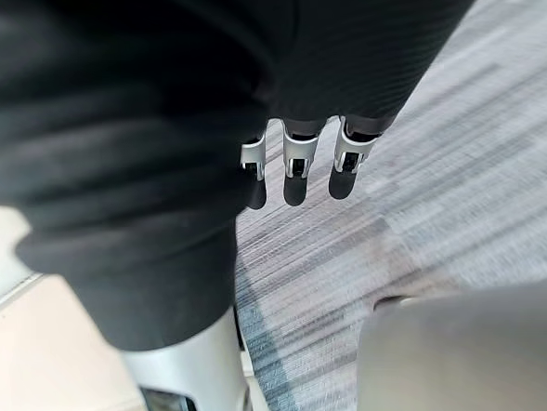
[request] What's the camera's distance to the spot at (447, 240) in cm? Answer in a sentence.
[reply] The spot at (447, 240) appears at a camera distance of 50.2cm.
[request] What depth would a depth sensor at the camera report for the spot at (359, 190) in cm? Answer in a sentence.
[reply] From the viewpoint of this photo, the spot at (359, 190) is 59.5cm away.
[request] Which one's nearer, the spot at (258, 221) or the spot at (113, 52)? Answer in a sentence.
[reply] Checking the spot at (258, 221) against the spot at (113, 52), the one with less depth is the spot at (113, 52).
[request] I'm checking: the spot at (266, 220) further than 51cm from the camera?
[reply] yep
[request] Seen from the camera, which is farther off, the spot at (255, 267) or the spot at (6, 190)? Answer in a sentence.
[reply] Measured from the camera, the farther of the spot at (255, 267) and the spot at (6, 190) is the spot at (255, 267).
